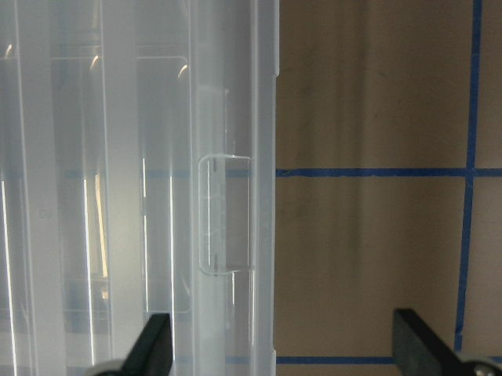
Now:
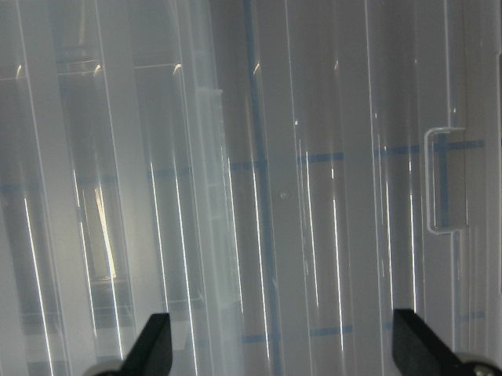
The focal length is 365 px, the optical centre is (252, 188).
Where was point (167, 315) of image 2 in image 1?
on the gripper
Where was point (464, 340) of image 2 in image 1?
out of view
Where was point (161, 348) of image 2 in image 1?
on the gripper
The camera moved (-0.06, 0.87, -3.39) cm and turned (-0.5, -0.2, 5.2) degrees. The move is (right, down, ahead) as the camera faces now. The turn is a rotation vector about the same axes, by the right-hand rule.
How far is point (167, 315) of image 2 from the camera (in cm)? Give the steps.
Match in image 1: it moves with the camera, so can't triangulate
Estimated depth ~ 14.5 cm
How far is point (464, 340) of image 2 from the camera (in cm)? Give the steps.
Match in image 1: out of view, so can't triangulate
Estimated depth ~ 51.2 cm
